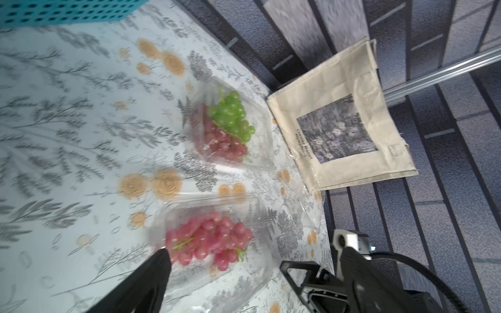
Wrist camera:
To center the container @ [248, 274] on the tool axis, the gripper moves 1 cm left and 24 cm down.
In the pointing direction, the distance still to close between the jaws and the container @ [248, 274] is 13 cm.
